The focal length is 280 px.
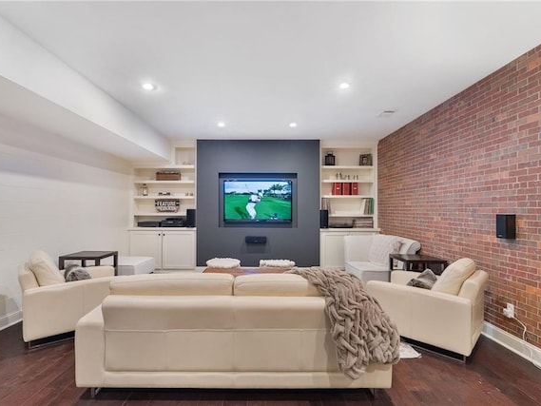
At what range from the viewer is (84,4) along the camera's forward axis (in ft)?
5.92

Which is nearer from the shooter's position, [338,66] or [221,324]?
[221,324]

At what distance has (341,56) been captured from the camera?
2474mm

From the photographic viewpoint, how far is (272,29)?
209cm

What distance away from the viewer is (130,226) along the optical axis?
5478 millimetres

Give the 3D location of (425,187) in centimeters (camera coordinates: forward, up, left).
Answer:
(407, 22, -220)

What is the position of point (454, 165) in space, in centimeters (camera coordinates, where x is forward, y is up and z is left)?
(345, 45, -220)

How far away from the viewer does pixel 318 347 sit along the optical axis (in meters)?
1.82

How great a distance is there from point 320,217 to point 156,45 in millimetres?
4124

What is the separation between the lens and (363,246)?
5.06m

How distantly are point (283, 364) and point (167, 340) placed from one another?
2.52 ft

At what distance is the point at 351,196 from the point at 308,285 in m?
3.99

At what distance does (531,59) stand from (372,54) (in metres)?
1.35

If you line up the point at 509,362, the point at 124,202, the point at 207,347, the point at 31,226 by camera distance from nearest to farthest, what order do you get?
the point at 207,347 → the point at 509,362 → the point at 31,226 → the point at 124,202

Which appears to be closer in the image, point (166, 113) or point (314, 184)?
point (166, 113)

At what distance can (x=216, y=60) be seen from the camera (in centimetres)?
251

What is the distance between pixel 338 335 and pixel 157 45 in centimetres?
257

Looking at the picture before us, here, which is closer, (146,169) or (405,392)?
(405,392)

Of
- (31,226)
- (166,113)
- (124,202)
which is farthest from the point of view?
(124,202)

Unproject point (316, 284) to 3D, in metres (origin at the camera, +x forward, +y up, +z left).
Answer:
(1.93, -0.56, -0.31)

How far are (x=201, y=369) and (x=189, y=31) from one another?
2.42 metres

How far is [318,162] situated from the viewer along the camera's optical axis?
5.57 metres

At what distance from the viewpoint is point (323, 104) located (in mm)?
3600
